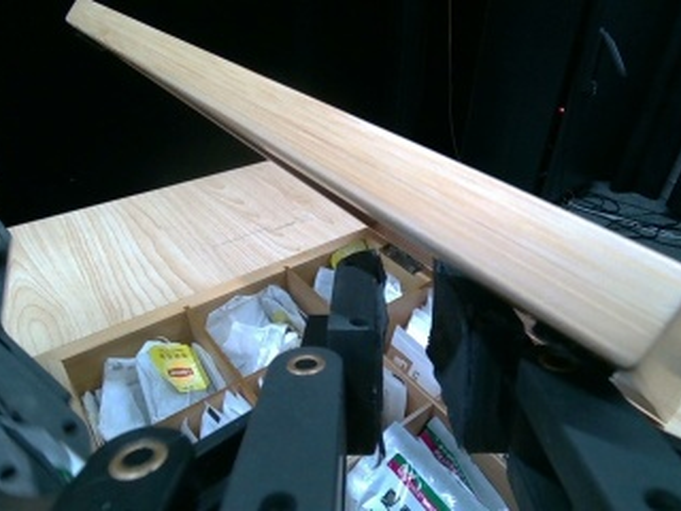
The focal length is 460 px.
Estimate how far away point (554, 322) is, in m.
0.062
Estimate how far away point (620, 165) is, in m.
1.980
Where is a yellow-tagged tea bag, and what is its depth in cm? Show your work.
Position in the image: (175, 358)
Edge pixels: (164, 378), (195, 355)
Apparent span = √((195 − 164)² + (378 − 355)²) = 39 px
Actual span ≈ 2.1 cm
Depth = focal length × actual span / apparent span = 460 × 2.1 / 39 = 24.8 cm
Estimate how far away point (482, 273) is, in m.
0.067
